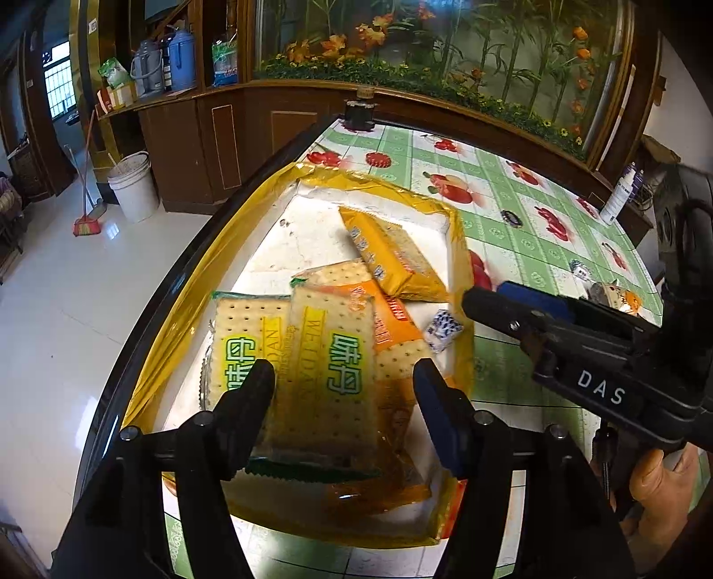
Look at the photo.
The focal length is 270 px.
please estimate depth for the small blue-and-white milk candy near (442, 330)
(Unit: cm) 17.8 centimeters.
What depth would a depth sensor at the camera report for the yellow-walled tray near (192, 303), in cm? 16.3 centimeters.
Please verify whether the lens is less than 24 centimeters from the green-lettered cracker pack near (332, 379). Yes.
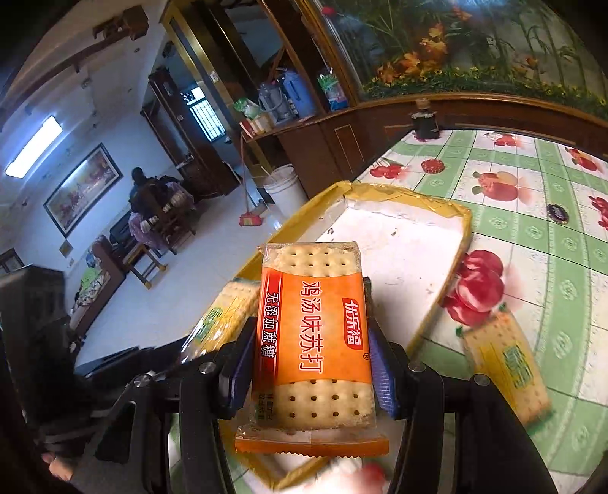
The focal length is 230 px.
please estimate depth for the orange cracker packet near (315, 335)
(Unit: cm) 10.7 centimeters.
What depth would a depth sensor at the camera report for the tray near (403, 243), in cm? 24.3 centimeters.
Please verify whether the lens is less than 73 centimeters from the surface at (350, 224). Yes.
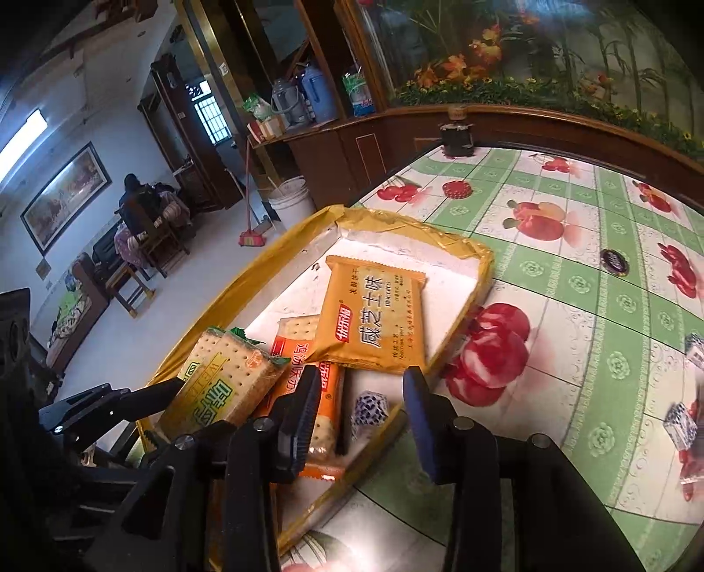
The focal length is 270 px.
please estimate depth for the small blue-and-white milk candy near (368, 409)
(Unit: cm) 13.8 centimeters.
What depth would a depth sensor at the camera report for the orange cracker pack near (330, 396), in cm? 15.3 centimeters.
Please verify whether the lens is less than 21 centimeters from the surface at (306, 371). Yes.
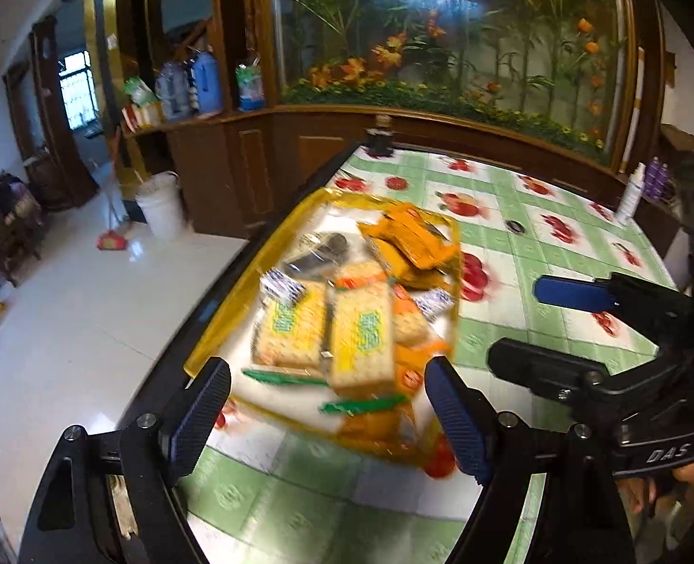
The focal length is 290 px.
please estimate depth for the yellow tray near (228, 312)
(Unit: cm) 23.0 centimeters.
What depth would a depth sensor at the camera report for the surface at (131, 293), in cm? 128.8 centimeters.
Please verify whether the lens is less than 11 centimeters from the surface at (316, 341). No.
